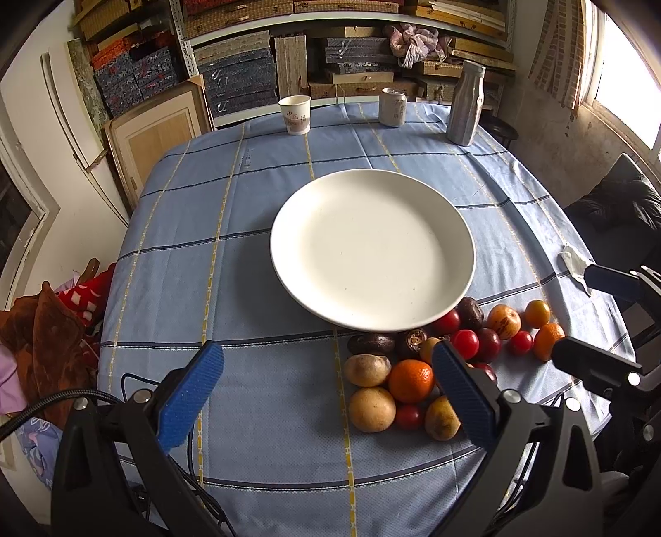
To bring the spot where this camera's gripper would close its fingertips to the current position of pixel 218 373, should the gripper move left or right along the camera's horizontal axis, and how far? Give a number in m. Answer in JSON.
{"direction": "left", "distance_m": 0.050}

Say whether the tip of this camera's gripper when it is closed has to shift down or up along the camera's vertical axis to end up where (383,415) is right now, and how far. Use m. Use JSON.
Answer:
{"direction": "down", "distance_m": 0.094}

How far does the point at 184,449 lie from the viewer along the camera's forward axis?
0.199 meters

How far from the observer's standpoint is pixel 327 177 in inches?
14.36

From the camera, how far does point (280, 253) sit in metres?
0.303

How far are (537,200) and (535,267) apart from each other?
191 mm

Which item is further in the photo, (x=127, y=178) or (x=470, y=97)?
(x=127, y=178)

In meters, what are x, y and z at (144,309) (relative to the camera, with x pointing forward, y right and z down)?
(0.297, -0.265, 0.053)

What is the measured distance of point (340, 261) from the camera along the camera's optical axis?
0.318m

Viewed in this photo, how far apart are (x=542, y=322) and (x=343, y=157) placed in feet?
1.448

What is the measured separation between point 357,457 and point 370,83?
155.1 cm

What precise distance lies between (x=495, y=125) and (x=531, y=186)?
128.6cm

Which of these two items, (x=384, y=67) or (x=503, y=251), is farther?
(x=384, y=67)

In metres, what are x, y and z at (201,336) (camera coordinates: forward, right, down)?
(0.280, -0.155, 0.079)

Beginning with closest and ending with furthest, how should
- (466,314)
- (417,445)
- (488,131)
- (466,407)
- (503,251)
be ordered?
(466,407) < (417,445) < (466,314) < (503,251) < (488,131)

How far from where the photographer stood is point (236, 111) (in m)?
1.159

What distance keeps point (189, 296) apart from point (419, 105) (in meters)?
0.735

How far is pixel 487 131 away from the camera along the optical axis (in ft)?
3.892

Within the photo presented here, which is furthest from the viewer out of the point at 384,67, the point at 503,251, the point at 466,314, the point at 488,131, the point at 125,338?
the point at 488,131

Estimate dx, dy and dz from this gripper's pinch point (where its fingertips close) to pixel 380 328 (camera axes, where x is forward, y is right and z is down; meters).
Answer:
(0.107, 0.052, 0.019)

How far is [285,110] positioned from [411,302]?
0.473 metres

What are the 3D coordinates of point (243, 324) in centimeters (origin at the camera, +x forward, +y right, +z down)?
(28.7, -9.9, 6.2)

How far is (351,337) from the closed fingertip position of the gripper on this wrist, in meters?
0.125

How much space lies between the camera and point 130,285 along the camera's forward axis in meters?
0.318

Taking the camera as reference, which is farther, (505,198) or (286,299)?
(505,198)

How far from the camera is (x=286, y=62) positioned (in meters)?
0.990

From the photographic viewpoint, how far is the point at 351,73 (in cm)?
106.0
